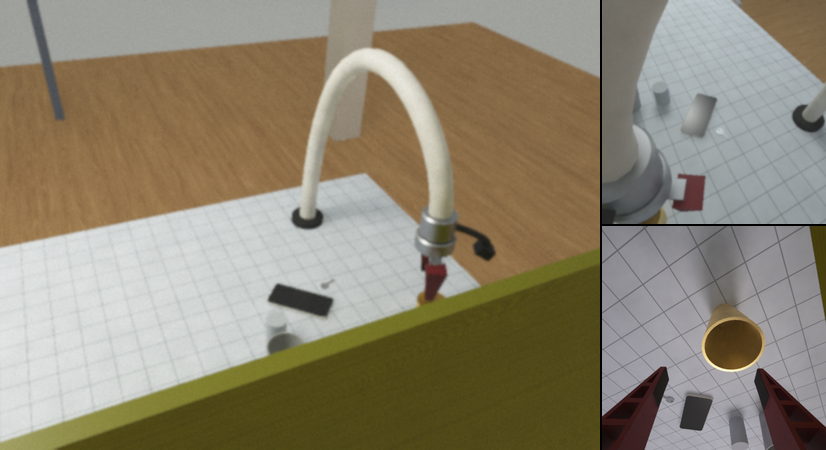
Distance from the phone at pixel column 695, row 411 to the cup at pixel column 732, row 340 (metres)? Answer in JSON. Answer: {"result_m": 0.255}
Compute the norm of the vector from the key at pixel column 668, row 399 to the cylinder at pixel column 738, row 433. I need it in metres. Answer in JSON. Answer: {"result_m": 0.199}
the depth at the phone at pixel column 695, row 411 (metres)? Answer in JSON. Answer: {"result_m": 0.344}
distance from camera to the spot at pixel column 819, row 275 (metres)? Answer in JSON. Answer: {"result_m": 0.410}
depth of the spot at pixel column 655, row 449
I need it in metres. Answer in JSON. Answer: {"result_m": 0.449}
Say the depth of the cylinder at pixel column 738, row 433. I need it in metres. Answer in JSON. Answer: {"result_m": 0.329}
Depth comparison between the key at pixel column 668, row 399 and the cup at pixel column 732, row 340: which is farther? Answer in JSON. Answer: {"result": "key"}
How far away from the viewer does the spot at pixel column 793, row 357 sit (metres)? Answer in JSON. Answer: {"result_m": 0.278}
